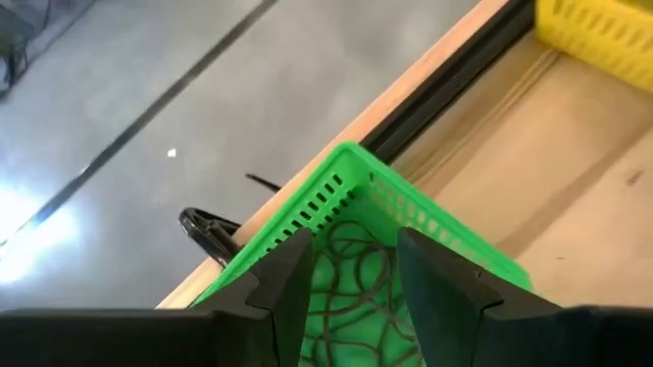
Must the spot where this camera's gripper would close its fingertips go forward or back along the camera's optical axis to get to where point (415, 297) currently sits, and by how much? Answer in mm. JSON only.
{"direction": "back", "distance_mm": 21}

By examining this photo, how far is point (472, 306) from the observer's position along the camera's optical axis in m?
0.062

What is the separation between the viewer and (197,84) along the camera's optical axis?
153.7cm

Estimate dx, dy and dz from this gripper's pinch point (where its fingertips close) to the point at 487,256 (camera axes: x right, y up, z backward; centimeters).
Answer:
(5.9, -1.1, -3.4)

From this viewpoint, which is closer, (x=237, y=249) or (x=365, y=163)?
(x=365, y=163)

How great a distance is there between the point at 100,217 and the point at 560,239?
5.645 ft

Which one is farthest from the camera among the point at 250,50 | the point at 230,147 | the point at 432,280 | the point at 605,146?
the point at 250,50

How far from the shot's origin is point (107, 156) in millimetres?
1567

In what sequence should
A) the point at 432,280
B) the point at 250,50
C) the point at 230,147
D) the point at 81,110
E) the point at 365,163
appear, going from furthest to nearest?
the point at 81,110, the point at 250,50, the point at 230,147, the point at 365,163, the point at 432,280

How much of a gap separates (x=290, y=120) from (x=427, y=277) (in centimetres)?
128.2

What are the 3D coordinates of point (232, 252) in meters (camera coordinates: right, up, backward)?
(-0.062, -0.042, -0.212)

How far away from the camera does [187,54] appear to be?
1.618 metres

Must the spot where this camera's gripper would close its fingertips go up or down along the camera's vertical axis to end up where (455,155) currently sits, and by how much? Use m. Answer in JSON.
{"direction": "up", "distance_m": 0.039}

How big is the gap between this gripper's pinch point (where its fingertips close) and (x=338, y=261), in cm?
10.8

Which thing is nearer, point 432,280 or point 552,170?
point 432,280

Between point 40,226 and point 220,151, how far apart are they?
100.0 centimetres

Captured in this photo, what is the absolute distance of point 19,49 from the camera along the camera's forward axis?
2093mm

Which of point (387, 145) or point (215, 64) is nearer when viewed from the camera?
point (387, 145)

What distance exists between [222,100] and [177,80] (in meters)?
0.321

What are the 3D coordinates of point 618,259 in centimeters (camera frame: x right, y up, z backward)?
(15.5, -3.9, -17.4)

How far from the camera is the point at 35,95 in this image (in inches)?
74.22

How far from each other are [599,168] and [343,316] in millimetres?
174

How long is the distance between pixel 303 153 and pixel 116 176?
3.019 feet

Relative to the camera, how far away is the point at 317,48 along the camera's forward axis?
1.393 metres

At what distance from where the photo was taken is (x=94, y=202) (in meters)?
1.500

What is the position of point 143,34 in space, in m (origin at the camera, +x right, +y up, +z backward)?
(-1.001, 0.822, -1.767)

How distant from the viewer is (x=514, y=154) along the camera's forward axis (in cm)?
20.6
